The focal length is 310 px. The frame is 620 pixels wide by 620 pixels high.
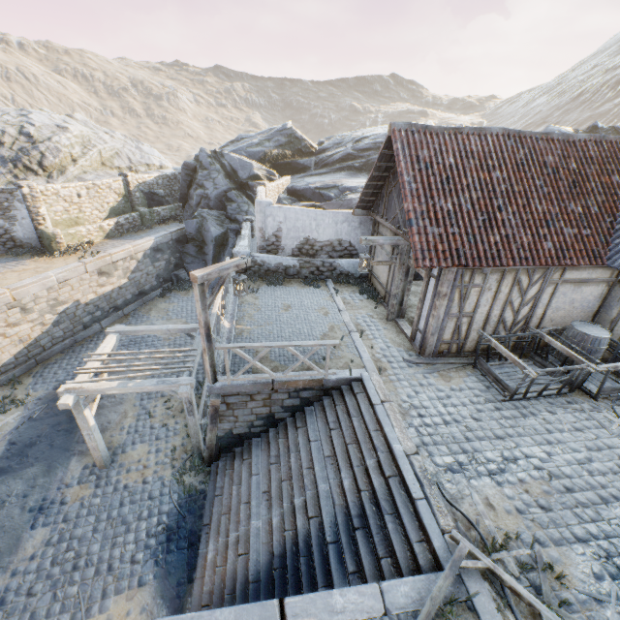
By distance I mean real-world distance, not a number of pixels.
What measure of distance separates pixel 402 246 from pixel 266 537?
842cm

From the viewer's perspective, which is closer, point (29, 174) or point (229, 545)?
point (229, 545)

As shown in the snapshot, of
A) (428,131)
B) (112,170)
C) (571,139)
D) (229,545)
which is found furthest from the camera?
(112,170)

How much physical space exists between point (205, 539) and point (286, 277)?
967cm

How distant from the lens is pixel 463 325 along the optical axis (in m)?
8.77

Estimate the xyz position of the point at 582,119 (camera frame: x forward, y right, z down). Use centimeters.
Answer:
(7238, 6367, -4444)

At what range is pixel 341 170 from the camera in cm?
2441

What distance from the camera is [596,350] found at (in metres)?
8.45

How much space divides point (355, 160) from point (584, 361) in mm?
21802

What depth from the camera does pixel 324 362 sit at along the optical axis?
884 centimetres

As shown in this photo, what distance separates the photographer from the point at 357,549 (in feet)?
18.4

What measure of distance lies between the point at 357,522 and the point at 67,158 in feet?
90.9

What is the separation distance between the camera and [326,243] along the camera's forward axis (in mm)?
13727

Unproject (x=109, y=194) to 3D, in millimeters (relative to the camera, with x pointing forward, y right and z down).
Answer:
(18656, -12039, -6967)

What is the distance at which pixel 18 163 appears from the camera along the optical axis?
63.6 ft

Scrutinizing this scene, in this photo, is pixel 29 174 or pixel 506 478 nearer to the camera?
pixel 506 478

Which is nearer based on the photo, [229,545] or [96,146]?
[229,545]

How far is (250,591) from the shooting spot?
19.7 feet

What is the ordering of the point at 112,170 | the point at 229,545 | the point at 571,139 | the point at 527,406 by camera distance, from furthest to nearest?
the point at 112,170 → the point at 571,139 → the point at 527,406 → the point at 229,545

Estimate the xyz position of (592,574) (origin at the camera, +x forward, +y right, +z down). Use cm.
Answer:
(466, 425, 398)

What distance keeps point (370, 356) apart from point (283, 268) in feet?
20.9

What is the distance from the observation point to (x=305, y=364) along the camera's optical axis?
8.72 metres

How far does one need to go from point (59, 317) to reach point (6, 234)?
18.0 feet
